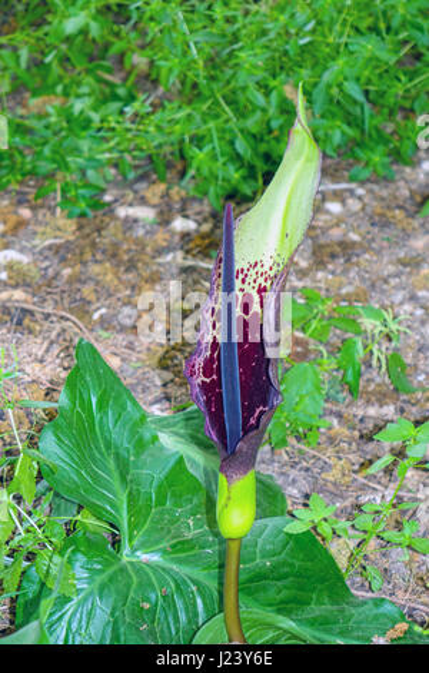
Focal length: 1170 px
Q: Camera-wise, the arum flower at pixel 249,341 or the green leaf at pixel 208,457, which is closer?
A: The arum flower
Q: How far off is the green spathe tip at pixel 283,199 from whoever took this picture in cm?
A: Roughly 67 cm
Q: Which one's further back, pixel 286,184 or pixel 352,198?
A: Pixel 352,198
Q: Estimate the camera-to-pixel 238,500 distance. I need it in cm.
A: Roughly 69 cm
